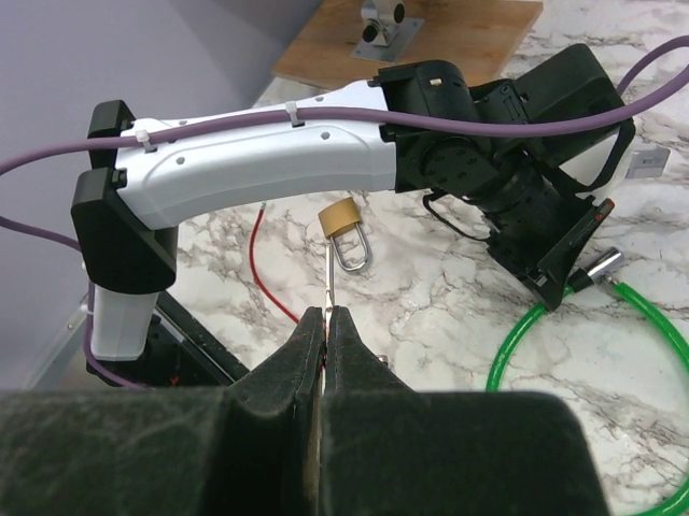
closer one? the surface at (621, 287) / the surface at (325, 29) The surface at (621, 287).
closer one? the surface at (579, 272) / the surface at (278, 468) The surface at (278, 468).
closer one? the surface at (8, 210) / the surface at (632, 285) The surface at (632, 285).
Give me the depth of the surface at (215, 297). 25.9 in.
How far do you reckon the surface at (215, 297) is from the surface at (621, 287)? 21.1 in.
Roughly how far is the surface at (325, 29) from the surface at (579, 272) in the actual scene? 26.0 in.
